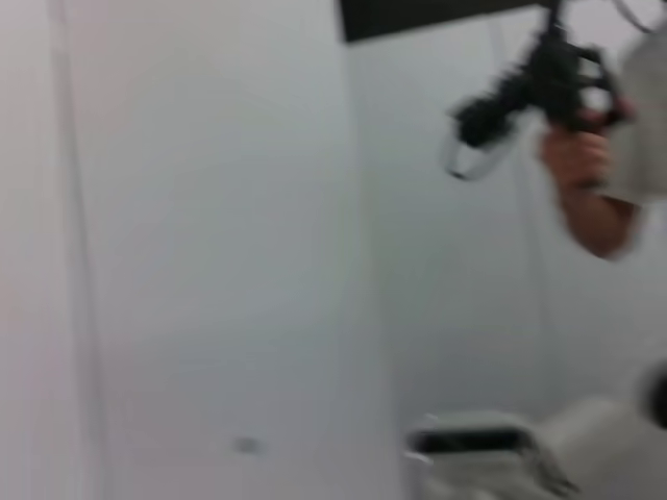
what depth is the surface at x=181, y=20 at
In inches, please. The distance from the camera to the surface at x=181, y=20 is 32.7 in.
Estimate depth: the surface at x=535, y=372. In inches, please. Along the camera's viewing axis, the surface at x=535, y=372 is 49.5 in out.
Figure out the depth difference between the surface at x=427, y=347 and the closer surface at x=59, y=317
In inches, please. From the camera, the surface at x=427, y=347 is more distant than the surface at x=59, y=317 by 20.7 in.
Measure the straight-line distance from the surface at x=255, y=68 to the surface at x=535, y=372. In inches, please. The estimated distance from the surface at x=535, y=372 to the surface at x=255, y=68 is 32.0 in.
